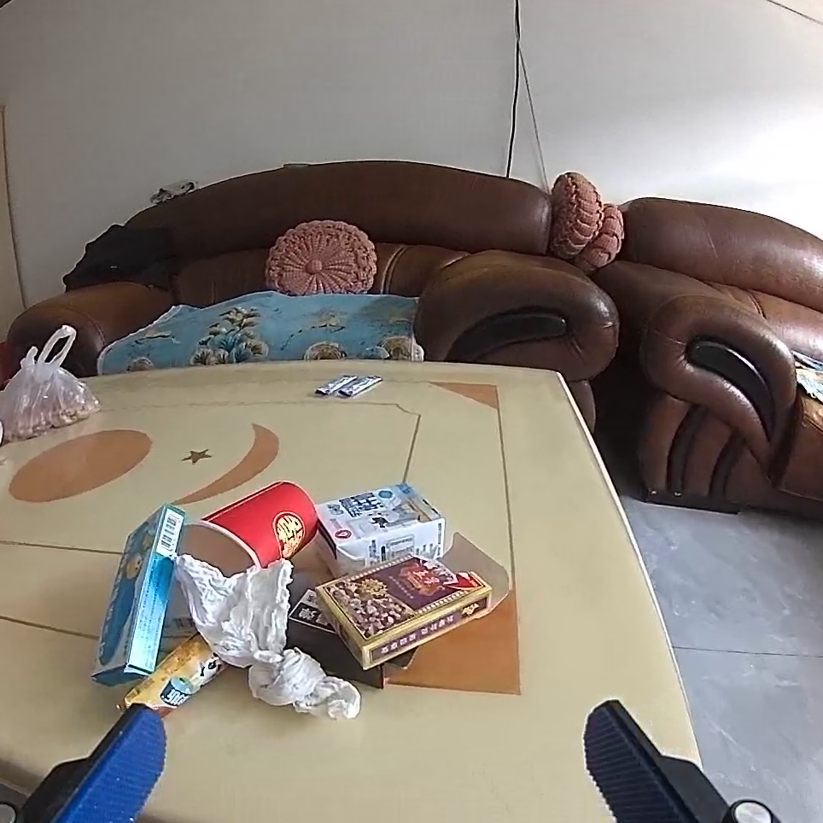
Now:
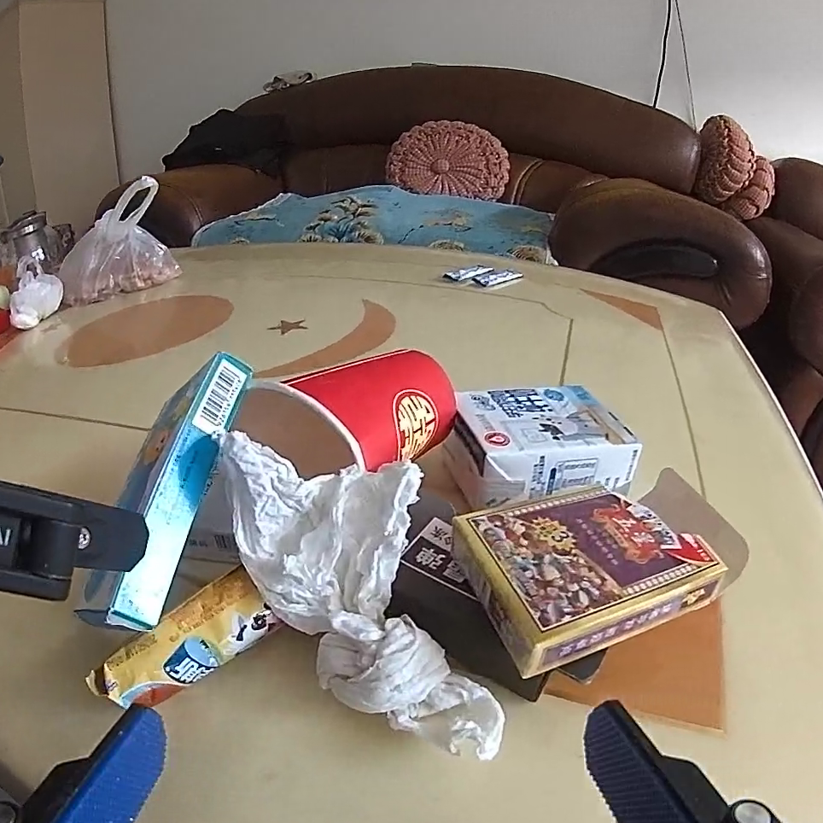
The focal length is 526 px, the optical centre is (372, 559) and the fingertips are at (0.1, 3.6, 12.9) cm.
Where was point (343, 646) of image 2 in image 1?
[262, 668]
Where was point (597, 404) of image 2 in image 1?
[415, 495]
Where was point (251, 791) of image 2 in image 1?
[220, 761]
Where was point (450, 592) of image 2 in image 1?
[320, 631]
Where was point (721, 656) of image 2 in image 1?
[517, 644]
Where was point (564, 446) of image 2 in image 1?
[388, 530]
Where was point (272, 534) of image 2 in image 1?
[213, 611]
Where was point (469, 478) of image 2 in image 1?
[331, 560]
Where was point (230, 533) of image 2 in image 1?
[188, 615]
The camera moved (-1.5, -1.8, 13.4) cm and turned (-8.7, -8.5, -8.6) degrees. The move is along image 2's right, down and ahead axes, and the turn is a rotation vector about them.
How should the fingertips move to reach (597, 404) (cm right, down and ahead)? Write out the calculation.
Same point in image 1: (415, 495)
Lens distortion: too large to triangulate
Depth ≈ 25.1 cm
Right of the camera ≈ 11.9 cm
Down from the camera ≈ -8.2 cm
Offset = (right, down, depth) - fingertips = (11.9, -8.2, 25.1) - (0.1, 3.6, 12.9) = (11.8, -11.8, 12.2) cm
Between the fingers? no
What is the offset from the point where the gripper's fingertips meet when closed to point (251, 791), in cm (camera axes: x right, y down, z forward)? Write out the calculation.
Same point in image 1: (220, 761)
Lens distortion: large, but it has little effect on this depth
With the camera's turn undone = (220, 761) rotated by (8.7, 8.5, 8.6) degrees = (286, 652)
Shift in y = 652 - 791 = -139 px
Pixels from centre = 652 - 559 = 93 px
Depth = (focal length × move down - pixels from centre × move ahead) / shift = (526 × (-1.8) - 93 × 13.4) / (-139) = (-946.8 - 1246.2) / (-139) = -2193 / (-139) = 15.8 cm
Right of the camera ≈ -4.0 cm
Down from the camera ≈ 7.6 cm
Offset = (right, down, depth) - fingertips = (-4.0, 7.6, 15.8) - (0.1, 3.6, 12.9) = (-4.1, 4.0, 2.9) cm
Between the fingers? no
